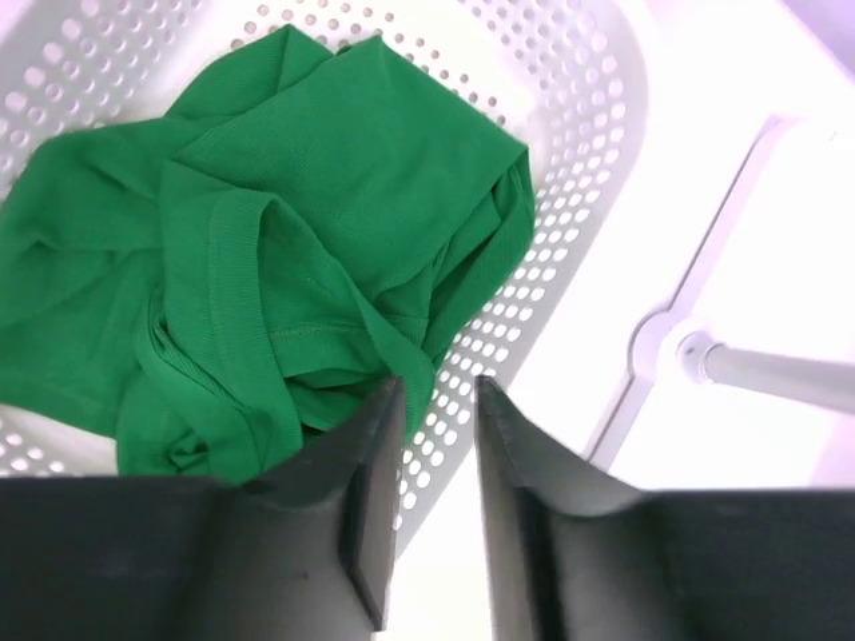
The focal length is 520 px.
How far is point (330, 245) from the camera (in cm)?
26.1
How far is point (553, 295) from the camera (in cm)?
24.6
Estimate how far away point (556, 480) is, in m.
0.077
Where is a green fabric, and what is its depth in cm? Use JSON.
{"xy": [223, 266], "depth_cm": 23.3}
